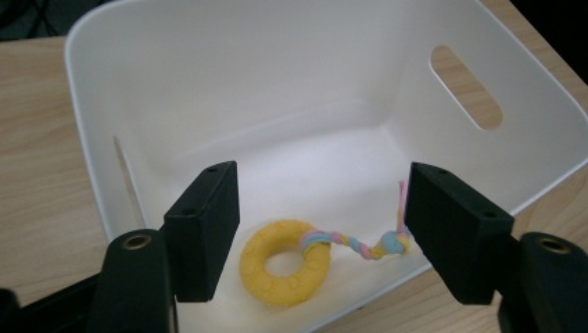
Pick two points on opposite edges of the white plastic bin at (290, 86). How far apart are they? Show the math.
Physical size ≈ 23.5 cm
Opposite edges: (88, 165), (580, 165)
Size in pixels = 580 - 88 = 492 px
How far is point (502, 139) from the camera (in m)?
0.224
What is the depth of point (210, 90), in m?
0.241
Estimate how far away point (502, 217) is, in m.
0.069
